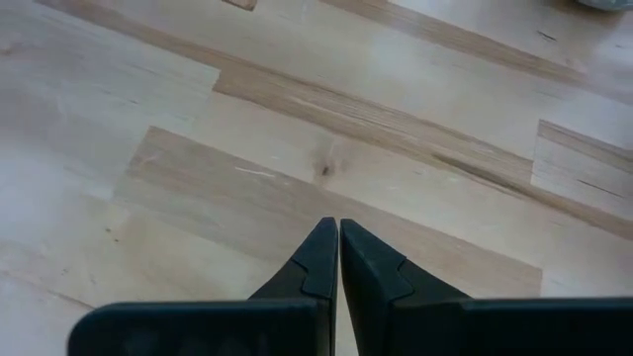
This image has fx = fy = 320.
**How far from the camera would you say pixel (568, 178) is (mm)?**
~179 mm.

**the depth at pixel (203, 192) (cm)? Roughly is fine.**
~16 cm.

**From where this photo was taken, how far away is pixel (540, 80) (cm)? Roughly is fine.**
~20 cm.

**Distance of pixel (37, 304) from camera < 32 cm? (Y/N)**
Y.

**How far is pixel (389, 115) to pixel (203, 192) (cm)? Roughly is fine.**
~11 cm.

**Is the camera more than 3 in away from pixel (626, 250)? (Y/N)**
Y.

